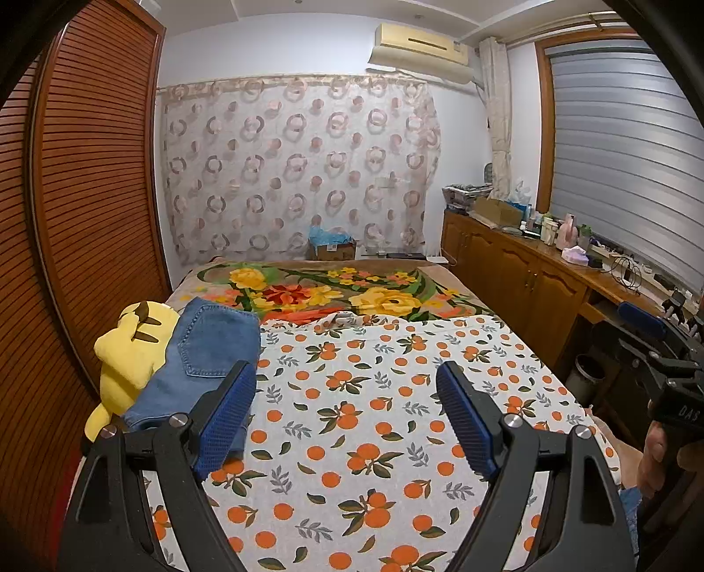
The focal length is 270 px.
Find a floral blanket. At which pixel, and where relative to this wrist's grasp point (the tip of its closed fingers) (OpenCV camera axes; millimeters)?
[330, 291], offset (-64, -61, 1123)

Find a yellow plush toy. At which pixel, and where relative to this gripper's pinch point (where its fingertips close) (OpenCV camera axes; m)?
(126, 348), offset (-0.521, 0.088, 0.359)

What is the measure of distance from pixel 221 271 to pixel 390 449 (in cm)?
127.6

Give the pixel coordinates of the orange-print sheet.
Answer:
[365,418]

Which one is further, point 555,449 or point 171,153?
point 171,153

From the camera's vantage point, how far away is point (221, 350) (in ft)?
1.17

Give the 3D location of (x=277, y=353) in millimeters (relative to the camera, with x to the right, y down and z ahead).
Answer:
(-111, 95, 441)

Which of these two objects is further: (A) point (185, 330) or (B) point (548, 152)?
(B) point (548, 152)

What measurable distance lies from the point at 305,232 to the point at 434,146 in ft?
4.23

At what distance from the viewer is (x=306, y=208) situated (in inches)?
79.87

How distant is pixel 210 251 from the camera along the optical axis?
2019 mm

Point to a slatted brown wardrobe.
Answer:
[88, 198]

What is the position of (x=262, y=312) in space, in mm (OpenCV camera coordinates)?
(-320, 60, 1033)

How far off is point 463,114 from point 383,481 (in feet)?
8.43

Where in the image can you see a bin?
(583, 374)

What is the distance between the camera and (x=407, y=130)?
6.044 ft

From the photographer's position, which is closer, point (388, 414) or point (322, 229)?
point (388, 414)

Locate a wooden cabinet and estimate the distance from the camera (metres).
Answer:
(519,273), 1.425 metres

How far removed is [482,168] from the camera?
2.07 m

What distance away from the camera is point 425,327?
0.52 meters

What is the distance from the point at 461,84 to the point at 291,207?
1868 mm

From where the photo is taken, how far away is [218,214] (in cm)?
190.7

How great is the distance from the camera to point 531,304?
4.402ft
